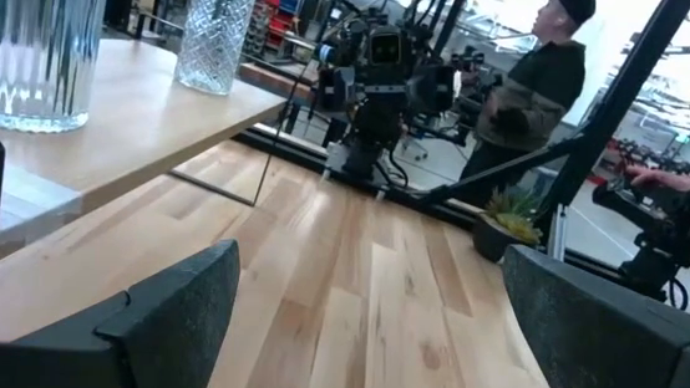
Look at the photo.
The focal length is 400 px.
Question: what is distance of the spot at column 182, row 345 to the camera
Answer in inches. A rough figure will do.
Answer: 3 in

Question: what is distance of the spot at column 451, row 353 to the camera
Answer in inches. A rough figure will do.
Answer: 16 in

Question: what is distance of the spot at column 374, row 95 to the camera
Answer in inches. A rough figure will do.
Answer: 22 in

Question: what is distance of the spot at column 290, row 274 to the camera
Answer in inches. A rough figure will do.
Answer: 17 in

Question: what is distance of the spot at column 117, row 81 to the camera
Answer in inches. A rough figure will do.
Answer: 13 in

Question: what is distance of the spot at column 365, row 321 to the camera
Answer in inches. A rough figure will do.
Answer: 16 in

